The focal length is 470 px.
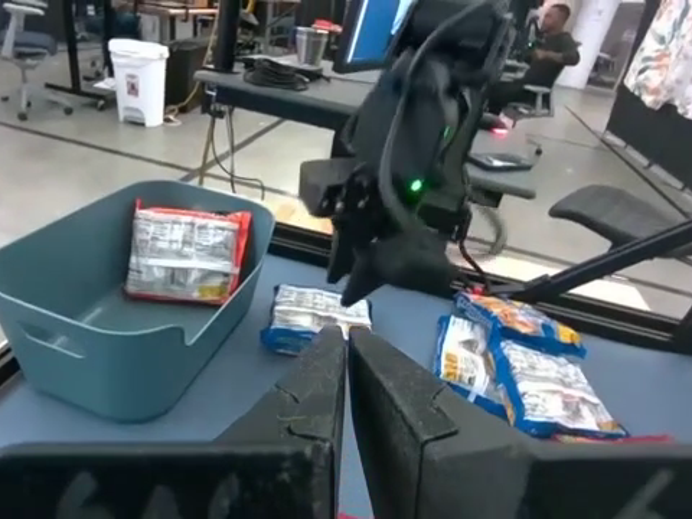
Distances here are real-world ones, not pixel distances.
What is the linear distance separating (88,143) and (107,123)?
488 mm

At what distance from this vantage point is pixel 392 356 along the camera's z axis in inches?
3.44

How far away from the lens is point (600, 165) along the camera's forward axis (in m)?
4.399

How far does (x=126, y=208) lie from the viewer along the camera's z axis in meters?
0.525

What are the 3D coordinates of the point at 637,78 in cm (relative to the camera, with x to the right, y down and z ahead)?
(226.1, -140.9, 383.5)

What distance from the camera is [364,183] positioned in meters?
0.363

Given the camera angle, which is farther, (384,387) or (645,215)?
(645,215)

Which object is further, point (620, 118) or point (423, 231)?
point (620, 118)

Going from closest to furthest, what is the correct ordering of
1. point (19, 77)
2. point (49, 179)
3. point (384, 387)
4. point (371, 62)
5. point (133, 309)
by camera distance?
point (384, 387) < point (133, 309) < point (371, 62) < point (49, 179) < point (19, 77)

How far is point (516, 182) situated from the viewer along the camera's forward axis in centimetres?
107.1

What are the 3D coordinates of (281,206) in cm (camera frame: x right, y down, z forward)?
(-11.5, -9.3, 82.1)

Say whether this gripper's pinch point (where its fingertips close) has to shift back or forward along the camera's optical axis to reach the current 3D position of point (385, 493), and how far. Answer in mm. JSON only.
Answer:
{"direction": "back", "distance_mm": 34}

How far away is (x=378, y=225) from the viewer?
395 mm

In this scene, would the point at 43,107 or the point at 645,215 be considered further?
the point at 43,107

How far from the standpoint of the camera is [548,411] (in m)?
0.444

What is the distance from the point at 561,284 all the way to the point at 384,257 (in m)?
0.371

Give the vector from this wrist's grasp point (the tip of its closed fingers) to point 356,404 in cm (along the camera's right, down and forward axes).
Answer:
(0.2, 0.8, -1.8)

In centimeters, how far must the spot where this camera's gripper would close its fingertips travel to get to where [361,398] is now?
2.3

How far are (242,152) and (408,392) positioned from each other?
3560mm

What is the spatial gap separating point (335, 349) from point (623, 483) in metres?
0.057

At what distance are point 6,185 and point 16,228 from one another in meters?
0.527

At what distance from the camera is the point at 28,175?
8.497ft

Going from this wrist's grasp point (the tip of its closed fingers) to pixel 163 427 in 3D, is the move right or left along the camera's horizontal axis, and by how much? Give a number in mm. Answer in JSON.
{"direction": "left", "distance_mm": 160}

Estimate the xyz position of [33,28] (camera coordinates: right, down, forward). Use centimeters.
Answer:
(-237.5, -176.6, 333.5)

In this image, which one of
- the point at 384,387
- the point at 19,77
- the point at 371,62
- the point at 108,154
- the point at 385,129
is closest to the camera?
the point at 384,387

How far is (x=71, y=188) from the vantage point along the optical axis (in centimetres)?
255.0

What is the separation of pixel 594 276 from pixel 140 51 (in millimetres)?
3706
